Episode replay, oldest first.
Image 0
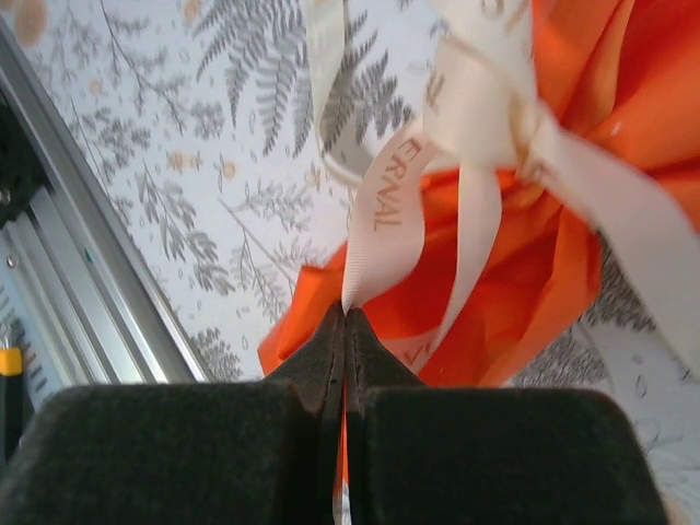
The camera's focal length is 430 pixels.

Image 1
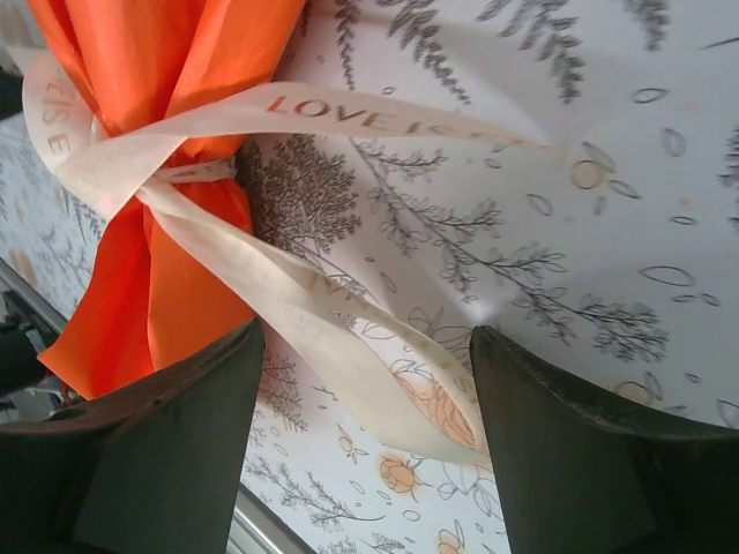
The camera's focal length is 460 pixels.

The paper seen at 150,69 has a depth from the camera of 14.6 cm.
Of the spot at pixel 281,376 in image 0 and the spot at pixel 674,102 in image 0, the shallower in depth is the spot at pixel 281,376 in image 0.
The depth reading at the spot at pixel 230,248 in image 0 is 25.8 cm.
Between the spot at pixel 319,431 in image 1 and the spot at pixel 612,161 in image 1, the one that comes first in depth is the spot at pixel 612,161 in image 1.
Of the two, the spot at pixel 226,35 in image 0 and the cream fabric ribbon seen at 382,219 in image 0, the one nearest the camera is the cream fabric ribbon seen at 382,219 in image 0.
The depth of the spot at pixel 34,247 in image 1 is 43.1 cm.
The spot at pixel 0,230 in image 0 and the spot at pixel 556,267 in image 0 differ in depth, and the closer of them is the spot at pixel 556,267 in image 0.
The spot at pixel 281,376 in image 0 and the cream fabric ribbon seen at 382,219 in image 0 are 6.7 cm apart.
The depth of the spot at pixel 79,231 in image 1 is 34.7 cm.
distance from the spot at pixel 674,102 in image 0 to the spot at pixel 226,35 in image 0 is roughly 23.4 cm
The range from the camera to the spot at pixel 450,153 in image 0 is 13.1 cm.
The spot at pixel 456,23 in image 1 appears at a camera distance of 12.5 cm.
